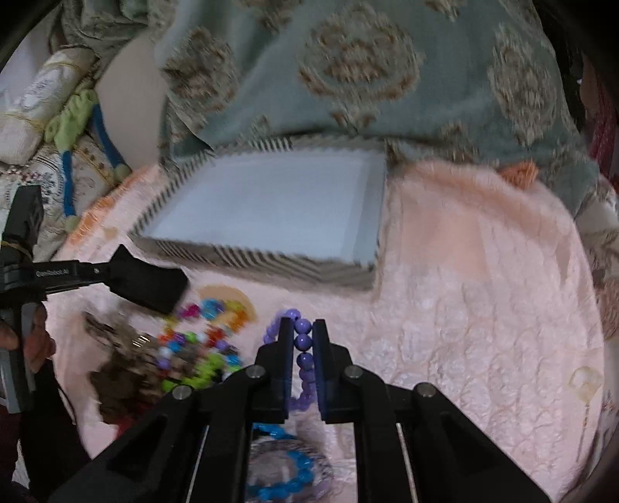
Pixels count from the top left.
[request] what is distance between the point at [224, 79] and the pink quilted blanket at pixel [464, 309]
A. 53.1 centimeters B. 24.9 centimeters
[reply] A
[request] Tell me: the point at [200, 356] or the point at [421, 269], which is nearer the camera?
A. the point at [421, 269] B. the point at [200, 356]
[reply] B
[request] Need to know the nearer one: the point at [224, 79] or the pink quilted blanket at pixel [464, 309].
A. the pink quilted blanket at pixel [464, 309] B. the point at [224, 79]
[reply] A
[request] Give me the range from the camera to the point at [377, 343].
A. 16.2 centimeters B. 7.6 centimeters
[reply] A
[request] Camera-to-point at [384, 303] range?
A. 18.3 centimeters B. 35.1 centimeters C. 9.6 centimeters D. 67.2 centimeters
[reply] A
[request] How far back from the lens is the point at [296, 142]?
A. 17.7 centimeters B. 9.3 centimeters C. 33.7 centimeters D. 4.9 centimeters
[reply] C
